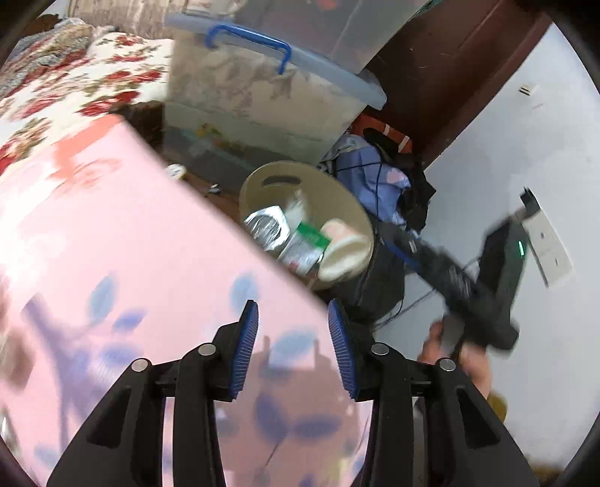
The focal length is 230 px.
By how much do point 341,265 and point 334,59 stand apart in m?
0.385

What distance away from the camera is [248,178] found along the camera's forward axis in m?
0.308

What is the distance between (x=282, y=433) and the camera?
0.151 m

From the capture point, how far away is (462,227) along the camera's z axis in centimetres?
68.4

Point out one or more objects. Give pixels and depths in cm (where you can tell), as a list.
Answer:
- pink leaf-print table cover (124, 262): 16.8 cm
- blue handle (259, 37)
- beige round bin (273, 172): 36.5 cm
- pink paper cup (343, 249): 33.8 cm
- floral bedspread (75, 82)
- green-and-white sachet (305, 243)

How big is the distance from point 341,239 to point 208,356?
293 mm

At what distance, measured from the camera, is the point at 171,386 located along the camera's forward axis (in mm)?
62

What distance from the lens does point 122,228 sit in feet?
0.599

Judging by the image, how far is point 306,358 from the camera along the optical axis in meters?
0.199

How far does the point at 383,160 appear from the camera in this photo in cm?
65.3

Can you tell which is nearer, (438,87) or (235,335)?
(235,335)

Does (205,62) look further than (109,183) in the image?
Yes

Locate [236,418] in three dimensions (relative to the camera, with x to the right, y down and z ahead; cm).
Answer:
(-4.6, 13.4, 14.5)

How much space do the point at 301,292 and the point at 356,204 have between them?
8.99 inches

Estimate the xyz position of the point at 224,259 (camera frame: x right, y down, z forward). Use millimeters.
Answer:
(-68, 7, 215)

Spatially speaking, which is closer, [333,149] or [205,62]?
[205,62]

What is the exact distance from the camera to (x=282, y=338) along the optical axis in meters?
0.200

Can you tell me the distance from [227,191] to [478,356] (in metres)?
0.597
